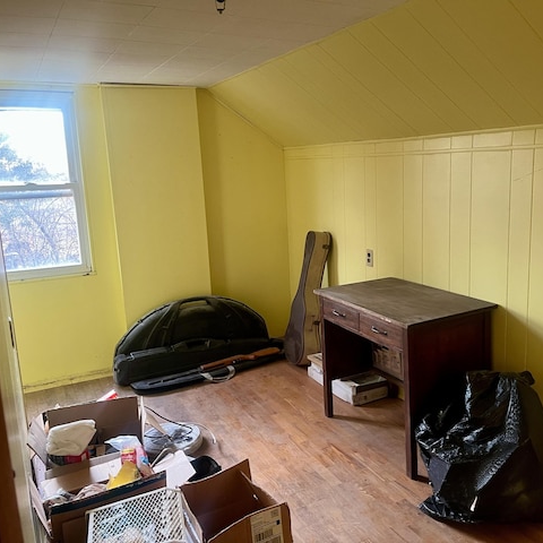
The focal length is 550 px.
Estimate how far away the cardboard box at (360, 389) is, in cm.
341.8
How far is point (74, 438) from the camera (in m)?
2.15
